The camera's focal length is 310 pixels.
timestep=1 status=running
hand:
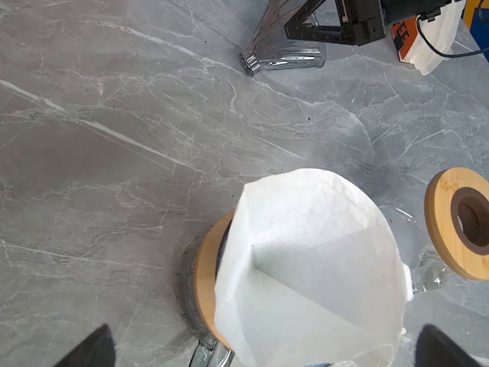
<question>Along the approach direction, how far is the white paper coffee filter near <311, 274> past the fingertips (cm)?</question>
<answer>9.5</answer>
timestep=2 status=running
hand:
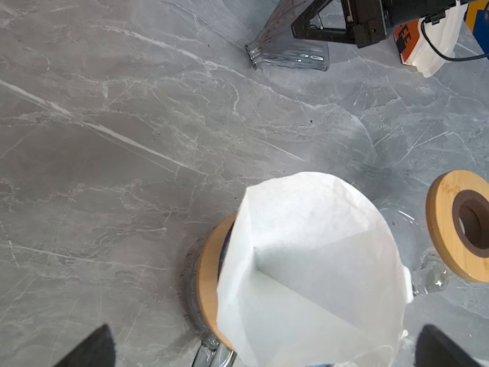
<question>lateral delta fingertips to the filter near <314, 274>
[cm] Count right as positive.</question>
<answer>3.4</answer>
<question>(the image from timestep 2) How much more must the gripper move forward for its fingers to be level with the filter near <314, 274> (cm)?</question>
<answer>9.7</answer>
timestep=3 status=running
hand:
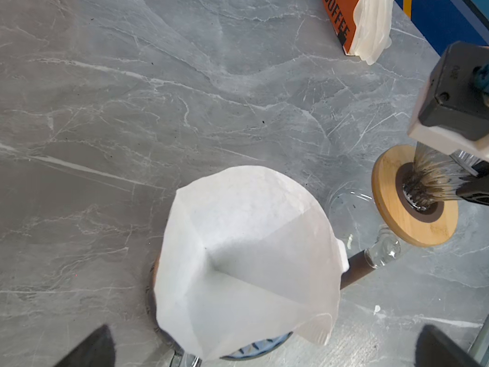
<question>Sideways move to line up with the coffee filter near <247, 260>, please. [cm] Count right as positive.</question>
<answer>-1.3</answer>
